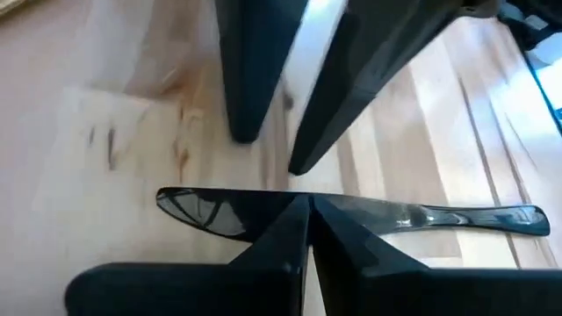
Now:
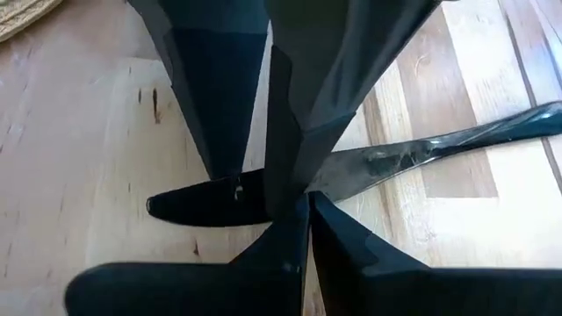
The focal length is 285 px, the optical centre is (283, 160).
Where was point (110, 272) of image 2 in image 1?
on the gripper
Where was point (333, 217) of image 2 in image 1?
on the gripper
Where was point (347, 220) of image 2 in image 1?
on the gripper
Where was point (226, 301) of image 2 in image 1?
on the gripper
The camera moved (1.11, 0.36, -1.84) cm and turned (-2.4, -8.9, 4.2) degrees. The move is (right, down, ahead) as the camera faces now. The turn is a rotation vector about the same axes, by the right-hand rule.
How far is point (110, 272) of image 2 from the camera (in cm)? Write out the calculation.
Same point in image 1: it moves with the camera, so can't triangulate
Depth ≈ 3.3 cm
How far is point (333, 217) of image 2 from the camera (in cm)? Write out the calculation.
Same point in image 1: it moves with the camera, so can't triangulate
Depth ≈ 8.3 cm
